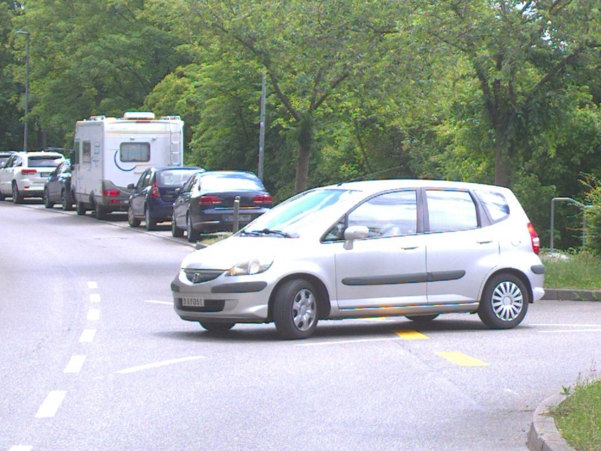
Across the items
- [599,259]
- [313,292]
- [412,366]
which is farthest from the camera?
[599,259]

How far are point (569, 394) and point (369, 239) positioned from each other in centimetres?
573

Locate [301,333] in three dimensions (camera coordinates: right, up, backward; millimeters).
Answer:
(13, -1071, -20589)

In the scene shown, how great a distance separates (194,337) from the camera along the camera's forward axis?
1976 centimetres

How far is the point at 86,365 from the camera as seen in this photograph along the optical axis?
56.0 feet

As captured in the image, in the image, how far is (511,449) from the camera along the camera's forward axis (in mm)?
11535

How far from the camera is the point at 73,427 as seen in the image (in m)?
12.9

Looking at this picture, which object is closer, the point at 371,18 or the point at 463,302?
the point at 463,302

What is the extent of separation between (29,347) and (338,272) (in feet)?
9.95

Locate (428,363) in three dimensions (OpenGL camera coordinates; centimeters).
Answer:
(106, -113, -1706)

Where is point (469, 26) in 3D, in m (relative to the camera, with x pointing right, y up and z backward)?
(2.09, 2.46, -25.39)

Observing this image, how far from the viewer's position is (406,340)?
770 inches

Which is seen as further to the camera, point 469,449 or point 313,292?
point 313,292

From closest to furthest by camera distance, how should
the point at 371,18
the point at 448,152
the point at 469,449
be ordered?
the point at 469,449 < the point at 371,18 < the point at 448,152

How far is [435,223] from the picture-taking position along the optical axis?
808 inches

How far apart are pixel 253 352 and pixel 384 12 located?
36.5 ft

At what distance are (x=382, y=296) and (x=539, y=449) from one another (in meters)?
8.28

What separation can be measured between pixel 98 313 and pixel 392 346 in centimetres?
538

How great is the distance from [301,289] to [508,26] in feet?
24.2

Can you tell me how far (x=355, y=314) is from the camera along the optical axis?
64.9 feet

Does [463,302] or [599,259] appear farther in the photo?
[599,259]

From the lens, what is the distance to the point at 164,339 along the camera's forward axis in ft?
64.7

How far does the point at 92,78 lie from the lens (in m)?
79.6
